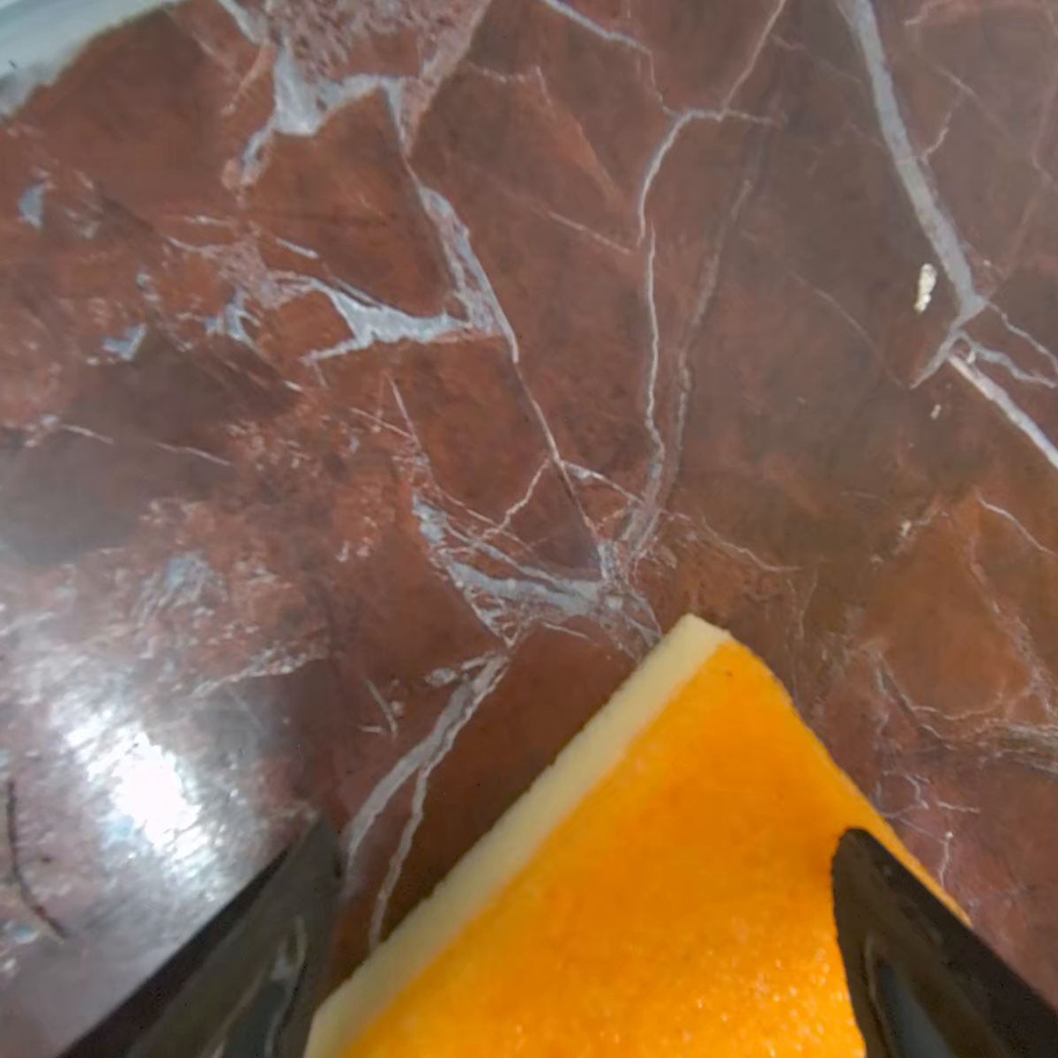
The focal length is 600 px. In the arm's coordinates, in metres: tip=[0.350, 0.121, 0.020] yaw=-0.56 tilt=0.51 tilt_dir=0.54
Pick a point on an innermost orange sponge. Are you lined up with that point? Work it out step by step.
Innermost orange sponge: at (642, 972)
Where the gripper would land: (559, 827)
Offset right in the picture: about 0.011 m
Offset up in the picture: about -0.017 m
Picture right, in the arm's axes = (cos(yaw), sin(yaw)) = (cos(-0.56), sin(-0.56)) = (0.847, -0.531)
Picture up, in the arm's axes = (-sin(yaw), cos(yaw)) = (0.531, 0.847)
Move = offset right * picture right + offset up * picture up = 0.011 * (0.847, -0.531) + (-0.017) * (0.531, 0.847) = (0.000, -0.020) m
Goal = tip + move = (0.350, 0.121) + (0.000, -0.020) = (0.350, 0.101) m
Length of the move = sqrt(0.000^2 + (-0.020)^2) = 0.02000 m
Lined up (within 0.02 m)? 0.02000 >= 0.02, so no
